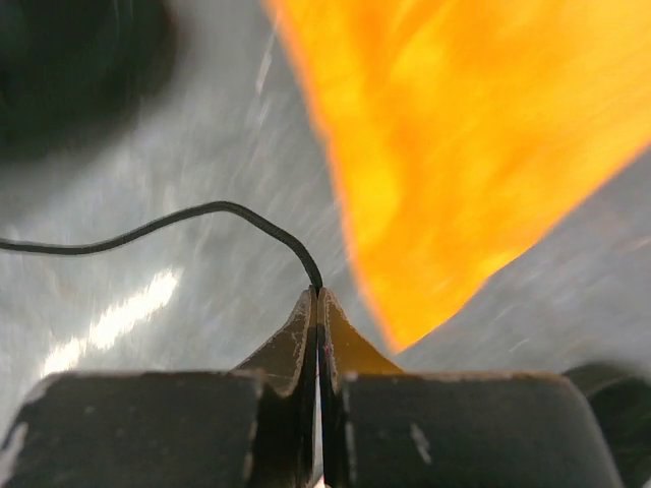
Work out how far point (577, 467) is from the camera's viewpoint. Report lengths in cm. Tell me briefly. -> In this image, the depth of point (577, 467) is roughly 3.0cm.
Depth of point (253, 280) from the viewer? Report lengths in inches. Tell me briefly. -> Point (253, 280) lies at roughly 10.9in from the camera.
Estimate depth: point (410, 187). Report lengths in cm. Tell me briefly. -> The estimated depth of point (410, 187) from the camera is 25.6cm.
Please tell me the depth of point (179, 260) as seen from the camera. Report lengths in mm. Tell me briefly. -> The distance between the lens and point (179, 260) is 262mm.
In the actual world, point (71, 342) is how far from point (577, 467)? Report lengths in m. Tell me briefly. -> A string stretched from point (71, 342) to point (577, 467) would measure 0.294m.
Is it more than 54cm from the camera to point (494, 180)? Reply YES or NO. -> NO
